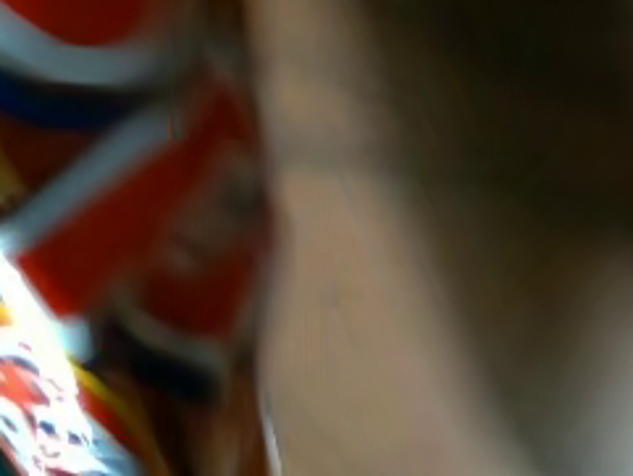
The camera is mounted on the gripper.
Prompt: Can you tell if the spot at column 631, row 435 is more than 5 cm away from the camera?
Response: yes

Prompt: Depth of the spot at column 400, row 140 from the viewer? Roughly is fine.
Response: 10 cm

Prompt: Which is further into the scene, the spot at column 518, row 9 or the spot at column 292, row 269?
Response: the spot at column 292, row 269

Prompt: What distance separates the spot at column 555, row 222 from the camera? Roughly is fine.
Response: 9 cm

Prompt: How far does the spot at column 631, row 435 sit from the spot at column 400, row 140? Roughly is fine.
Response: 4 cm

